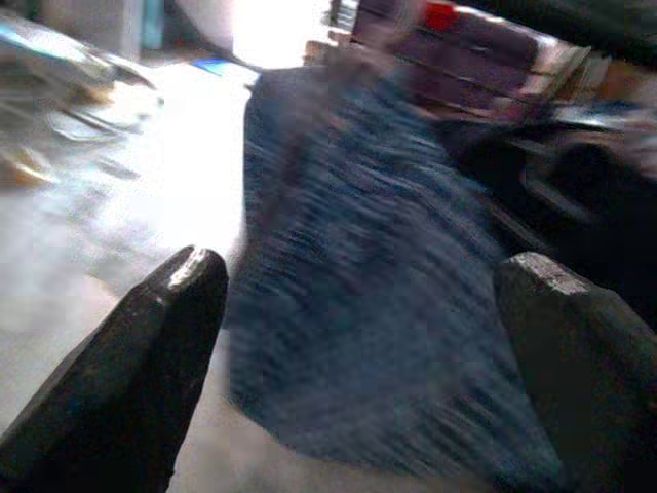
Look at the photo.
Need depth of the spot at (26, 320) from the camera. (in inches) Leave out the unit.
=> 35.5
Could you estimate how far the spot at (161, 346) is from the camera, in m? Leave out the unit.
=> 0.067
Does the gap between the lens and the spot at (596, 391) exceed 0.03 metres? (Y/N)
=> Y
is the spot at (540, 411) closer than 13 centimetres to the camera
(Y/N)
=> Y
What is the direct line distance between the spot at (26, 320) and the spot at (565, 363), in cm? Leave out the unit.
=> 109.5
